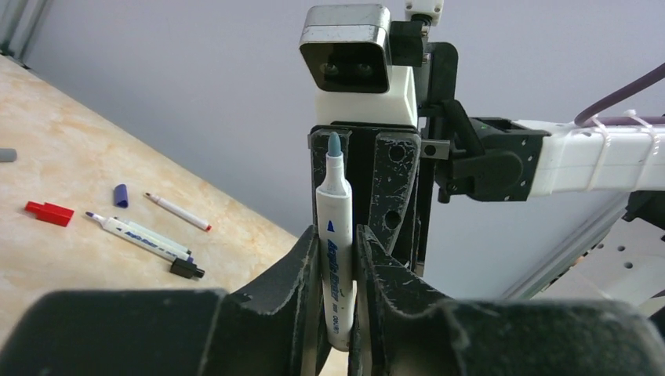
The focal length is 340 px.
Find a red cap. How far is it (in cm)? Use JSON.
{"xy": [52, 213], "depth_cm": 30.2}
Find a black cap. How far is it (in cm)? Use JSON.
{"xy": [183, 268], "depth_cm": 35.3}
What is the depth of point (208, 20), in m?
0.53
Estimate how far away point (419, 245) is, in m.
0.21
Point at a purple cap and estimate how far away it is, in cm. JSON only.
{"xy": [121, 197], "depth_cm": 37.5}
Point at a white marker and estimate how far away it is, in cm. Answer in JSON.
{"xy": [333, 191], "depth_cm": 11.0}
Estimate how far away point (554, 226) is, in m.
0.72
